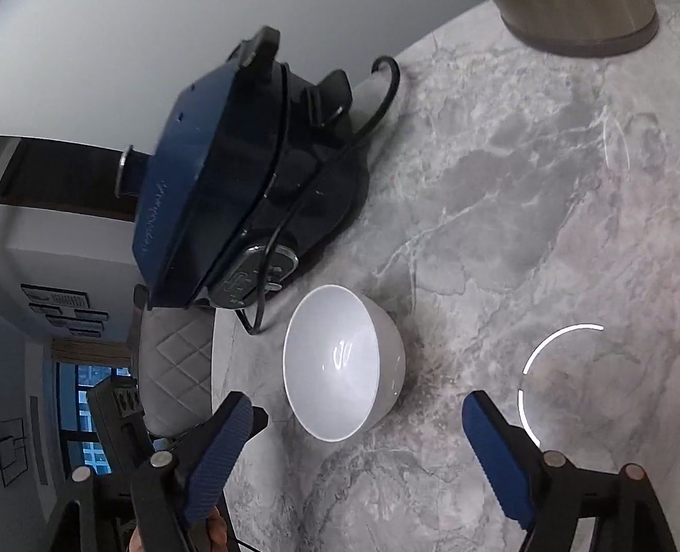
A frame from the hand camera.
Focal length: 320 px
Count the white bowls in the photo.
There is one white bowl.
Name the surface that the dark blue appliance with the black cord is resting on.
A grey marbled tabletop
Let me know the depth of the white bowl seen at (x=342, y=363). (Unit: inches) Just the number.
10.5
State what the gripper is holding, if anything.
The gripper is not holding anything.
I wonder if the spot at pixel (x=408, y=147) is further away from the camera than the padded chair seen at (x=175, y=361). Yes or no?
no
